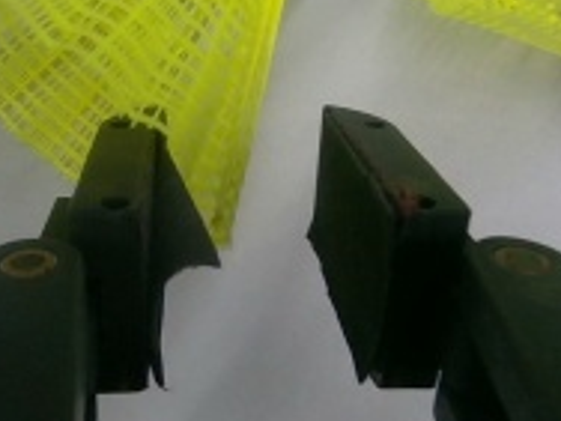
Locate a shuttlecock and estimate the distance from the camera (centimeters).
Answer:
(129, 10), 10.0 centimeters

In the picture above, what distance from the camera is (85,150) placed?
0.13 metres

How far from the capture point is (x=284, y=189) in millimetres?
143

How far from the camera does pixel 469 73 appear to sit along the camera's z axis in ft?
0.50

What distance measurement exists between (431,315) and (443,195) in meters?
0.01

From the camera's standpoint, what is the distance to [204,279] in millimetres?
142

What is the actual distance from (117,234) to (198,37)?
4.0 cm

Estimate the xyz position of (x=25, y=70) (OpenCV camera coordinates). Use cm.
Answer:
(-5.0, -2.7, 12.1)

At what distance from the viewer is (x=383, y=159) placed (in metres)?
0.09

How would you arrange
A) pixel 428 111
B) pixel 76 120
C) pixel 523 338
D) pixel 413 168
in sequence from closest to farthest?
pixel 523 338, pixel 413 168, pixel 76 120, pixel 428 111

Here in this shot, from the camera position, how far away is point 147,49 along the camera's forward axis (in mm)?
102

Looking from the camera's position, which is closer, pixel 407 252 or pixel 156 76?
pixel 407 252

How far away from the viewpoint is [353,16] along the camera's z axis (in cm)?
14.1

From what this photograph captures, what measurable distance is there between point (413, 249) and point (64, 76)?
3.09 inches

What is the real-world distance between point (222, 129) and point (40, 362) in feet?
0.18

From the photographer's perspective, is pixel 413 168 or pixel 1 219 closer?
pixel 413 168

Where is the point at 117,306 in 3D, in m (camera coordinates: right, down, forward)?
(-0.020, 0.012, 0.079)

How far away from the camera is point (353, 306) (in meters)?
0.10
